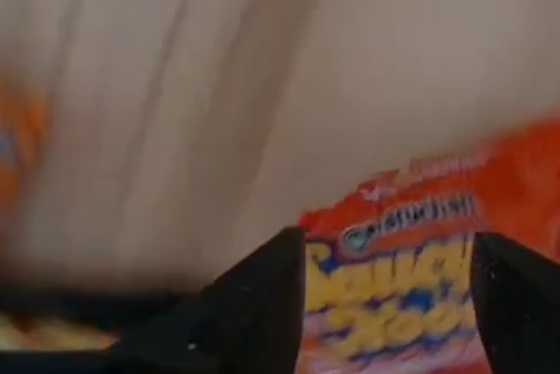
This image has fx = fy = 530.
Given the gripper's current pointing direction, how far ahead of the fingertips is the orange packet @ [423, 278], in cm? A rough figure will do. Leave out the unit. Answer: 7
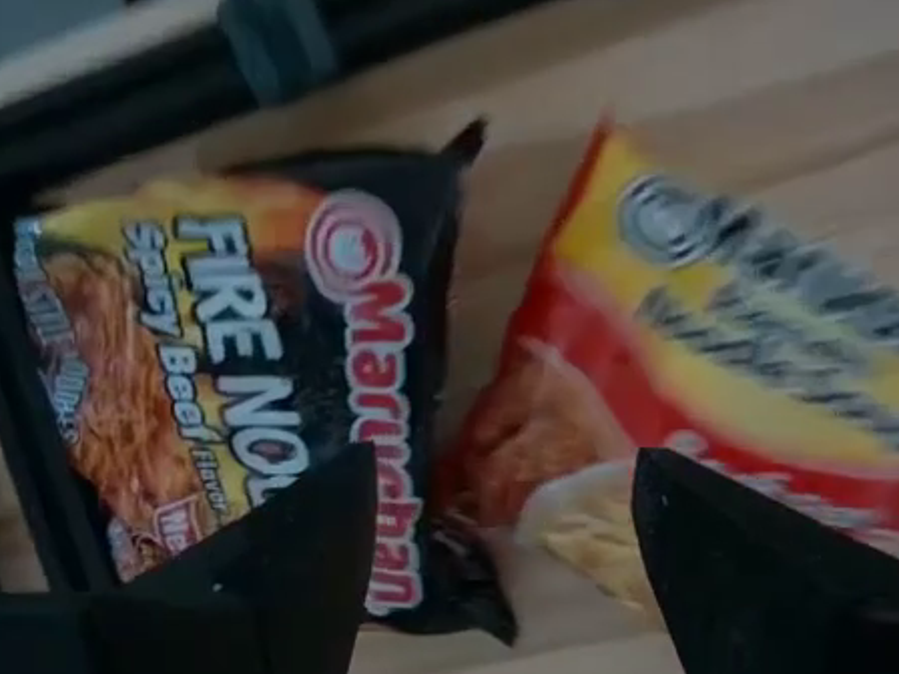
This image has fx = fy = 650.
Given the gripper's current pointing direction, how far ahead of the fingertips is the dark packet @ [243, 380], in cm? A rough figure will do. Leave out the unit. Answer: 4
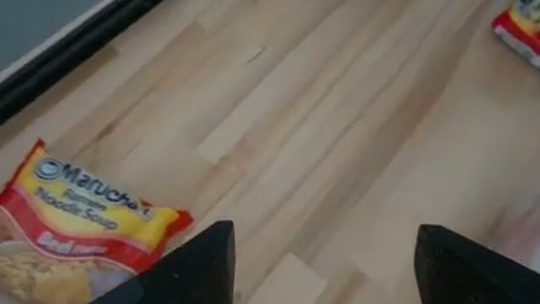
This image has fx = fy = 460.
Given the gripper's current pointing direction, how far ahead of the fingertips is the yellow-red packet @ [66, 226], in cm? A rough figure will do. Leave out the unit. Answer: 19
